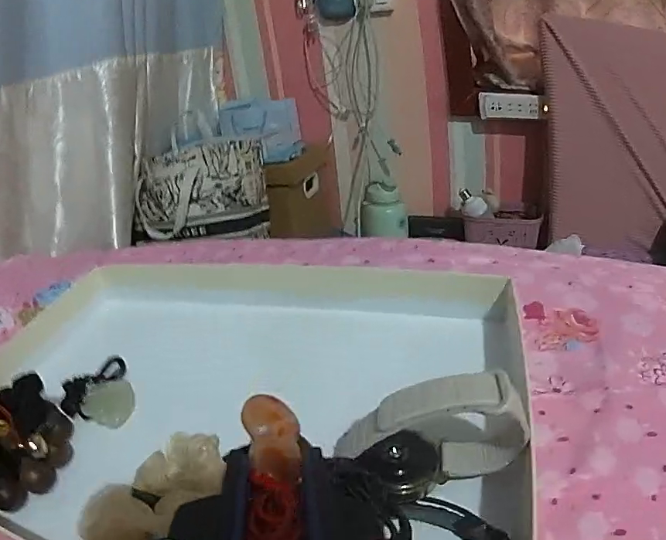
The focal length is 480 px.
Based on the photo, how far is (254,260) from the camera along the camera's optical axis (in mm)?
417

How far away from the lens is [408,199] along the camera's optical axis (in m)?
1.201

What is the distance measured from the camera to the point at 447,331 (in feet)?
0.989

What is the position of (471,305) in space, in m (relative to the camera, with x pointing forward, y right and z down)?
(0.306, 0.092, 0.021)

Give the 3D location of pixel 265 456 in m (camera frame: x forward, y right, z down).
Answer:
(0.116, -0.017, 0.048)

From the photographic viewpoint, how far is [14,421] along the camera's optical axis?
8.02 inches

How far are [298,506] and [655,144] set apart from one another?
3.720 ft

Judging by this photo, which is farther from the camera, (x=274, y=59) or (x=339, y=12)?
(x=274, y=59)

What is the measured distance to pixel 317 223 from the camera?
1.145 meters

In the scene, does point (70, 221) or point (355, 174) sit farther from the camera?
point (355, 174)

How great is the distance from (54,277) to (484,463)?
1.465 ft

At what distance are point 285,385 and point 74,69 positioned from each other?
0.635 metres

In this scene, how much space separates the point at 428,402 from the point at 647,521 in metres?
0.119

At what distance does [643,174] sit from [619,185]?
7.2cm

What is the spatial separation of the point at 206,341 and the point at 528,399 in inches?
8.27

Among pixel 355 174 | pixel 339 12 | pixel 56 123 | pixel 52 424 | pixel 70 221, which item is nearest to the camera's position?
pixel 52 424

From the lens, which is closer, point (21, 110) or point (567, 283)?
point (567, 283)

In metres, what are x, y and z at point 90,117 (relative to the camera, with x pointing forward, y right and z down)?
(0.646, -0.365, -0.250)

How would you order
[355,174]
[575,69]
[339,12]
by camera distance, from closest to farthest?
[575,69] → [339,12] → [355,174]

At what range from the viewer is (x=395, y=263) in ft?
1.236

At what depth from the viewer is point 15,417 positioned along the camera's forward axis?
0.675ft

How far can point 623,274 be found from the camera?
0.338 m

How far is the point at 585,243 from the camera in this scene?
979 millimetres
